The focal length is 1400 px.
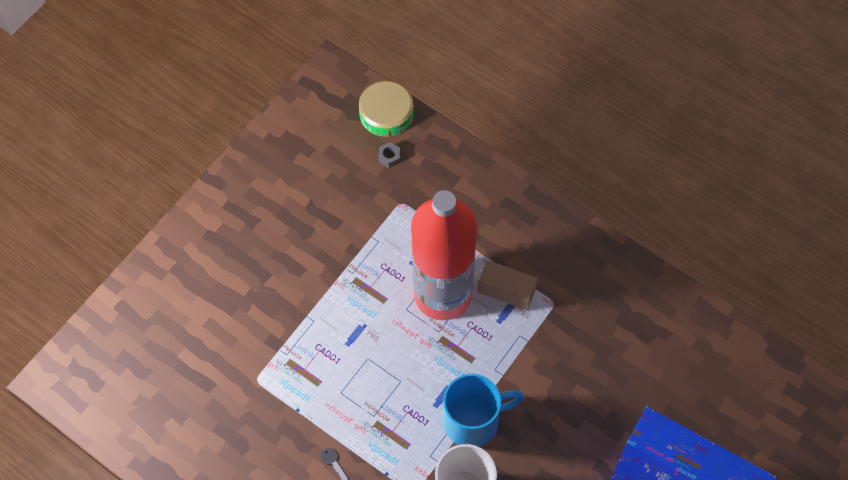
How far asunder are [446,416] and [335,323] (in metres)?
0.246

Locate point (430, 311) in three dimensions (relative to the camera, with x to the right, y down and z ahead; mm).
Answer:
(9, 104, 2043)

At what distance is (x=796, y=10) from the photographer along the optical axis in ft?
10.575

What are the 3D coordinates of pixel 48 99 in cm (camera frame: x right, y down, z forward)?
(-84.1, -31.5, 314.0)

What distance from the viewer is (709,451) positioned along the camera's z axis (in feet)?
5.798

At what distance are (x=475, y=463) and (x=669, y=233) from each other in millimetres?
1195

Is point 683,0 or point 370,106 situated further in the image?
point 683,0

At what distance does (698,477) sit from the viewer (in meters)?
1.753

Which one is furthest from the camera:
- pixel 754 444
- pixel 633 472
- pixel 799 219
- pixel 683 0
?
pixel 683 0

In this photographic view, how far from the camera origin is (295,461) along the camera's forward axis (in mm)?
1978

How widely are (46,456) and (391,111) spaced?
113.5 cm

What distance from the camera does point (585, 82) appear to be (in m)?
3.148

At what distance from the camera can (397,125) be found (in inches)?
85.26

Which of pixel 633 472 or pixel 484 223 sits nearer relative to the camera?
pixel 633 472

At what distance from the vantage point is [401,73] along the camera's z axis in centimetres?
316.1

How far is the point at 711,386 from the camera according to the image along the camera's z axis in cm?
201.9

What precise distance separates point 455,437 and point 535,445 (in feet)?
0.384
